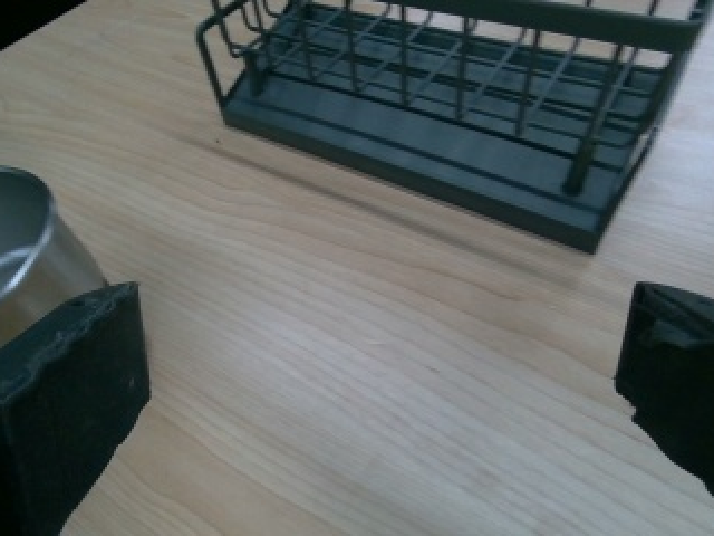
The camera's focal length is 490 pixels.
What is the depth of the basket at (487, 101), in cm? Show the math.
Actual size ≈ 22.9 cm
Opposite edges: (233, 126), (657, 126)
Apparent size = 657 - 233 = 424 px
Distance = focal length × actual size / apparent size = 490 × 22.9 / 424 = 26.5 cm
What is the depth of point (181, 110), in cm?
32.9
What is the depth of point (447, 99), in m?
0.264
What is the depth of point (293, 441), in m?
0.185
